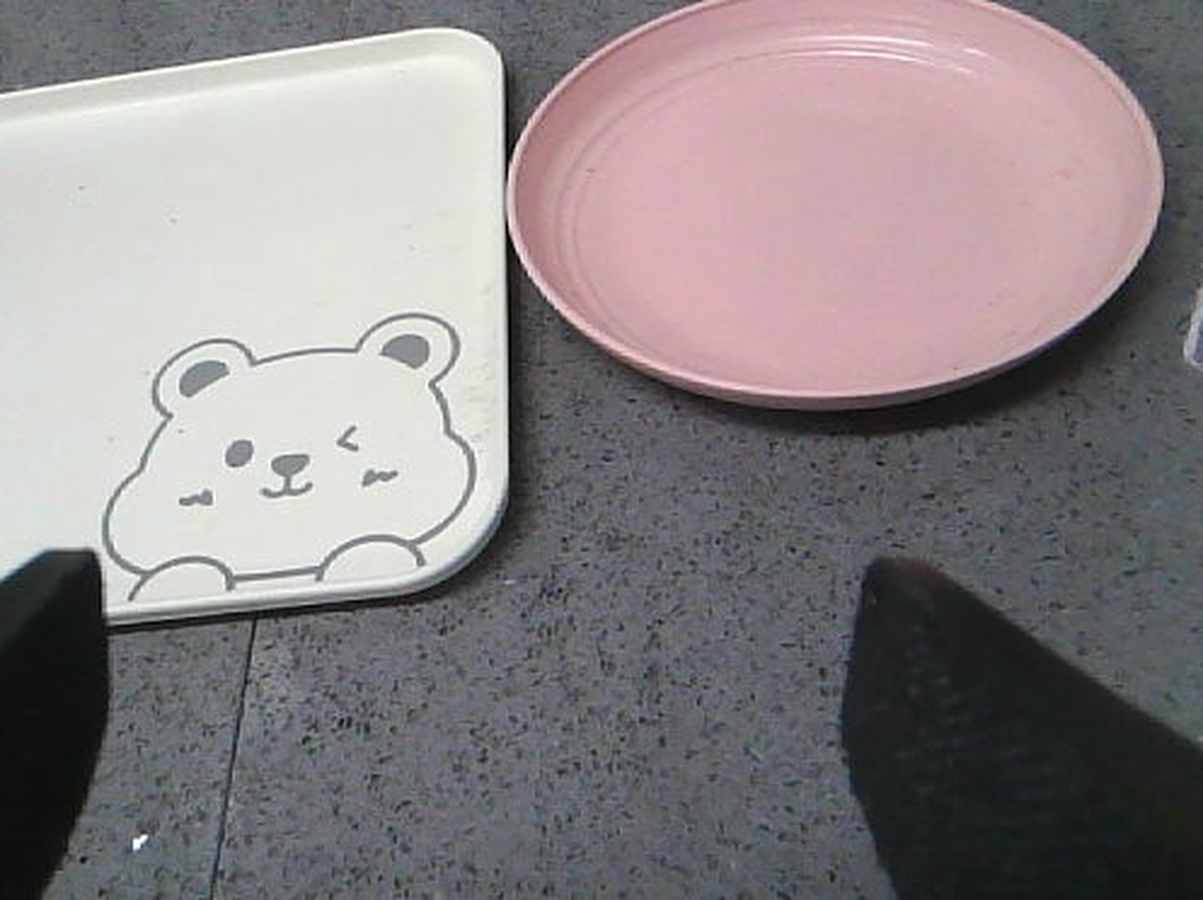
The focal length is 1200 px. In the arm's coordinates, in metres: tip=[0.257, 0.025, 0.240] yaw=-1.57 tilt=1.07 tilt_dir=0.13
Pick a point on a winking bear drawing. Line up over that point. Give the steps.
Winking bear drawing: pixel (320, 463)
Spot straight below the gripper: below the image
Offset right in the image ≈ -0.090 m
Offset up in the image ≈ 0.155 m
Image right, in the arm's axes = (cos(yaw), sin(yaw)) = (cos(-1.57), sin(-1.57)) = (0.001, -1.000)
Image up, in the arm's axes = (-sin(yaw), cos(yaw)) = (1.000, 0.001)
Move = offset right × image right + offset up × image up = -0.090 × (0.001, -1.000) + 0.155 × (1.000, 0.001) = (0.155, 0.090) m
New position = tip + move = (0.257, 0.025) + (0.155, 0.090) = (0.412, 0.115) m
Length of the move = √(0.155² + 0.090²) = 0.179 m
Lined up before moving (within 0.02 m)? 0.179 ≥ 0.02, so no
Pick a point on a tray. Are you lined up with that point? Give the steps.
Tray: pixel (168, 320)
Spot straight below the gripper: below the image
Offset right in the image ≈ -0.156 m
Offset up in the image ≈ 0.228 m
Image right, in the arm's axes = (cos(yaw), sin(yaw)) = (cos(-1.57), sin(-1.57)) = (0.001, -1.000)
Image up, in the arm's axes = (-sin(yaw), cos(yaw)) = (1.000, 0.001)
Move = offset right × image right + offset up × image up = -0.156 × (0.001, -1.000) + 0.228 × (1.000, 0.001) = (0.228, 0.156) m
New position = tip + move = (0.257, 0.025) + (0.228, 0.156) = (0.485, 0.181) m
Length of the move = √(0.228² + 0.156²) = 0.276 m
Lined up (within 0.02 m)? 0.276 ≥ 0.02, so no
